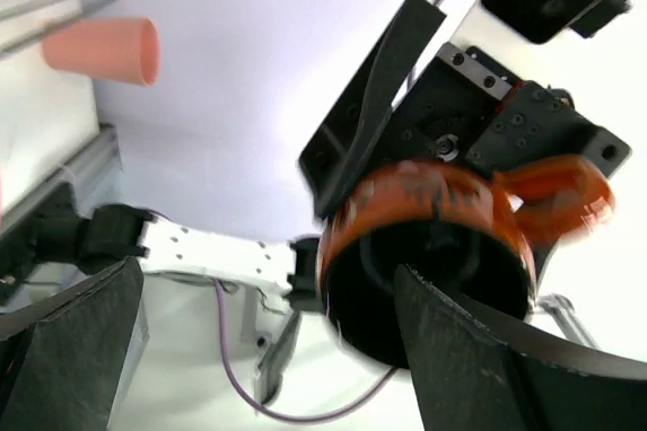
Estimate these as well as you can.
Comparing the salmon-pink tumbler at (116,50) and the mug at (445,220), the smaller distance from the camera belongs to the mug.
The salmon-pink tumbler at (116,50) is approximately 71 millimetres in width.
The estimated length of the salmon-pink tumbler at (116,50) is 144 millimetres.
